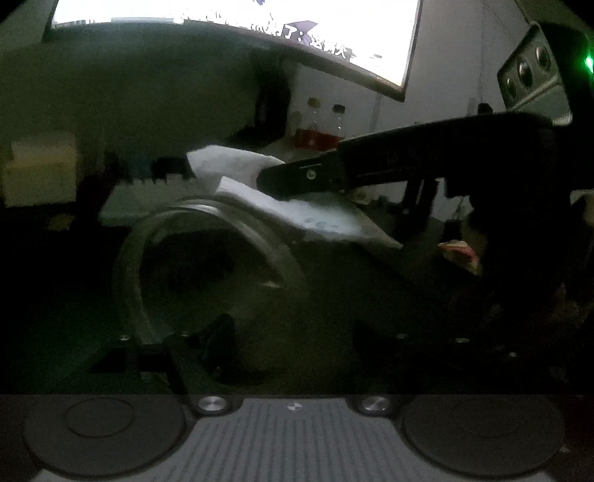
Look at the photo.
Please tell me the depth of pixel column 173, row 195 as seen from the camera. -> 371 millimeters
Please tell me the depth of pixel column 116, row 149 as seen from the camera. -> 458 millimeters
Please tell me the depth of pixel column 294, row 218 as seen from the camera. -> 167 millimeters
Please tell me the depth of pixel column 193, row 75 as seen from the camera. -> 471 millimeters
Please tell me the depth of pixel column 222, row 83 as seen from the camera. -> 509 millimeters
